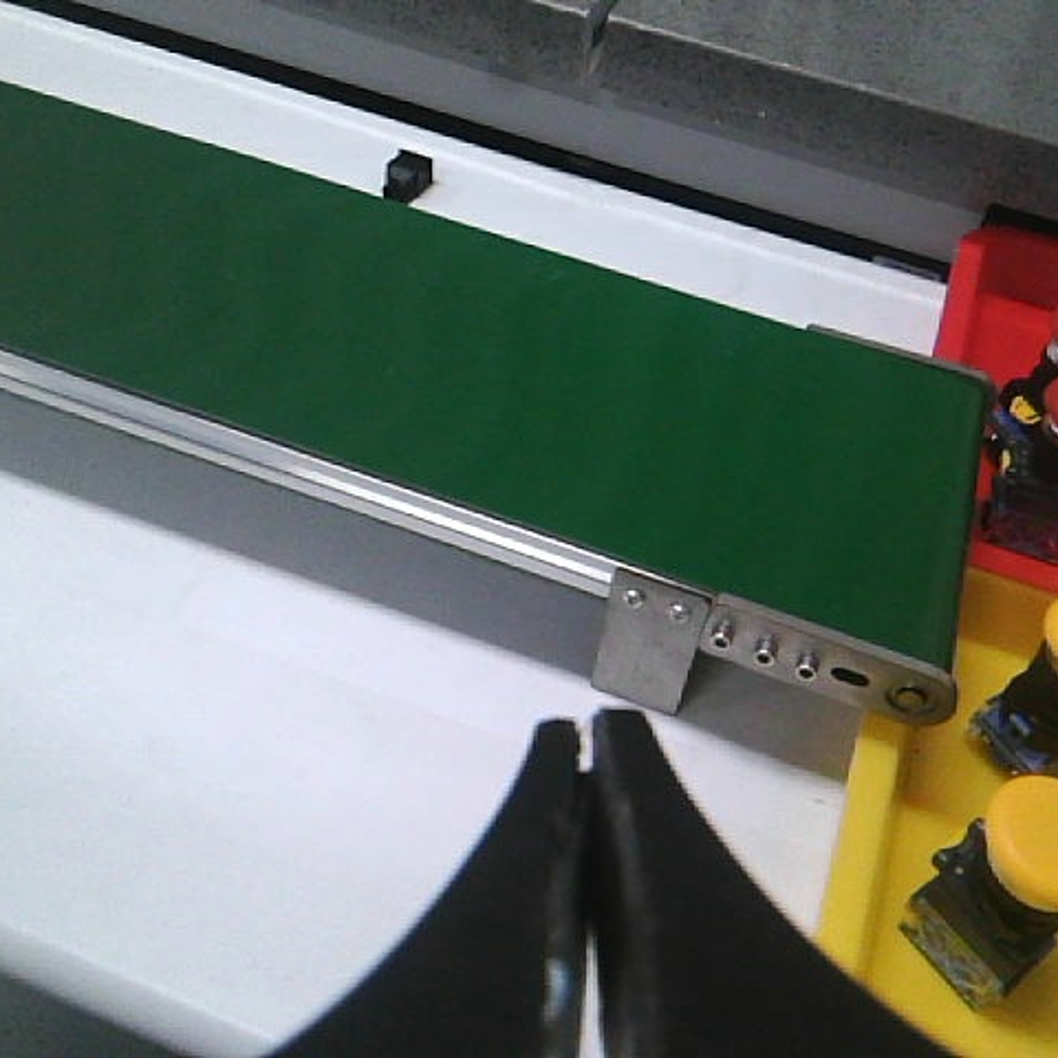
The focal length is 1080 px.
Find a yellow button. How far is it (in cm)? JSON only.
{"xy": [1050, 838], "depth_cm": 29.3}
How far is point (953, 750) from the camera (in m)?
0.40
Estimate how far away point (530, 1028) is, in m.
0.06
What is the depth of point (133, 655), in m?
0.39
